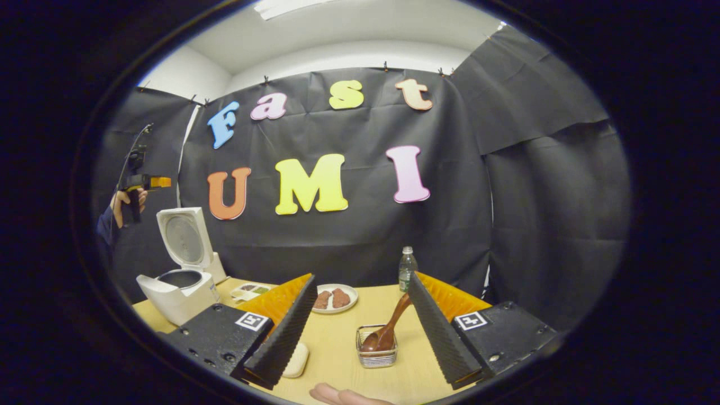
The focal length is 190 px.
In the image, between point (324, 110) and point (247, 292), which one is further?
point (324, 110)

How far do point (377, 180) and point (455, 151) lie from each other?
0.444 metres

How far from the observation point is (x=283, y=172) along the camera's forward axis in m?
0.810

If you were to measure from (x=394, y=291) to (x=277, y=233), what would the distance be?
0.601m

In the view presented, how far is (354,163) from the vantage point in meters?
0.817

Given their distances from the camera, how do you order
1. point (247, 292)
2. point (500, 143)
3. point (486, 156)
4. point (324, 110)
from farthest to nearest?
point (324, 110) → point (486, 156) → point (500, 143) → point (247, 292)

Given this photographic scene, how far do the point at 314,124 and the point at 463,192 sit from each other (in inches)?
33.16

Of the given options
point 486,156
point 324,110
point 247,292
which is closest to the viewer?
point 247,292

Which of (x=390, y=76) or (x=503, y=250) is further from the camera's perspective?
(x=390, y=76)

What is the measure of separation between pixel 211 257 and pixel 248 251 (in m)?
0.259

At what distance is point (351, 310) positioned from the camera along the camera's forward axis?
1.596 ft

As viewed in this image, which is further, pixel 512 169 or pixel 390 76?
pixel 390 76

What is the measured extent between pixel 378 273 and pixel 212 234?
0.914 m

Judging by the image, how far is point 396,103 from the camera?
821 millimetres

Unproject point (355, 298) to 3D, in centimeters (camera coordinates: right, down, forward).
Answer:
(-1.9, 35.4, 53.9)

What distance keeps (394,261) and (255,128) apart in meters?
1.089

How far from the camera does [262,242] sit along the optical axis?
790 millimetres

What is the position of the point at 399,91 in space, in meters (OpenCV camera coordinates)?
(0.219, -0.755, 0.829)

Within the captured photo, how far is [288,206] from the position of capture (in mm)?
805

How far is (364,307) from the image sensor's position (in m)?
0.501

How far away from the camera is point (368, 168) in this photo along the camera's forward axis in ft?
2.661

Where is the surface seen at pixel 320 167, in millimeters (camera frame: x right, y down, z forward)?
(-193, -209, 821)

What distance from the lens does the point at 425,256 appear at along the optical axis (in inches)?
30.75
